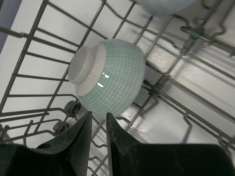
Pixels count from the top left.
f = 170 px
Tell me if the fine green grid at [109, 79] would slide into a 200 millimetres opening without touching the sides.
yes
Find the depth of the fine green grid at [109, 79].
Estimated at 178 millimetres.
